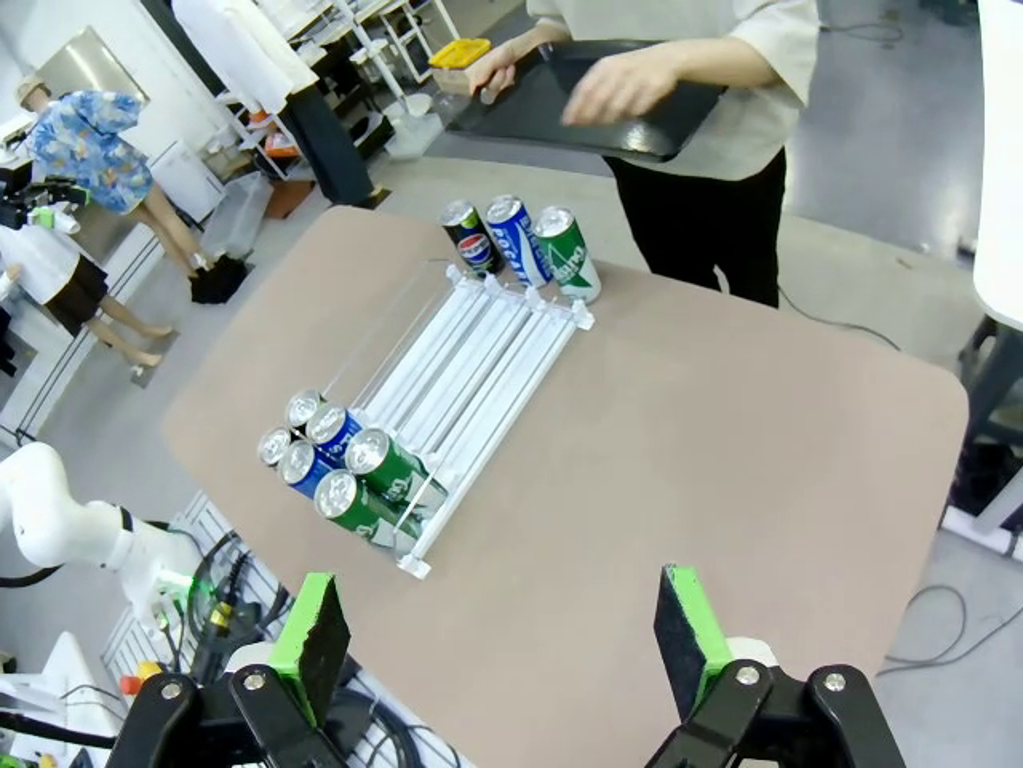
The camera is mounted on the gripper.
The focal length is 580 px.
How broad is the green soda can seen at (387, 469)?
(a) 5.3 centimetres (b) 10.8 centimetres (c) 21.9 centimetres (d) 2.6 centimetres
a
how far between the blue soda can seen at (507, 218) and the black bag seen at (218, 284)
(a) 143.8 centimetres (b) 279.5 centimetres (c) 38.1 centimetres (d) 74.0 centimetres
b
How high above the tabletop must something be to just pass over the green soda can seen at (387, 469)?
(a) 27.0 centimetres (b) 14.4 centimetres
b
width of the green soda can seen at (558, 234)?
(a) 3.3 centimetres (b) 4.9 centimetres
b
